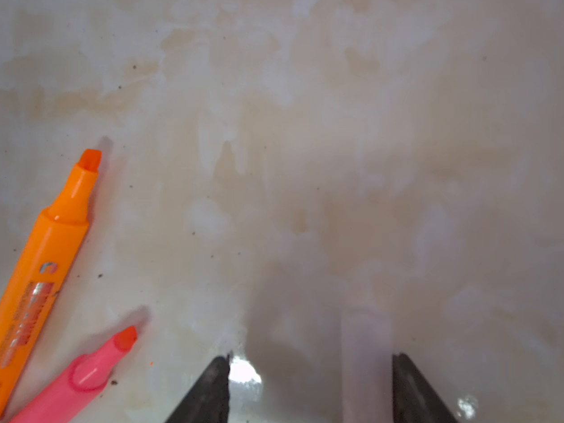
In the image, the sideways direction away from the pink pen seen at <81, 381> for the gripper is right.
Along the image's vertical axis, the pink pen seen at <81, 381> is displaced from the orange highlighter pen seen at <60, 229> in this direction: down.
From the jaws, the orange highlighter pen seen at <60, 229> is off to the left as seen in the photo.
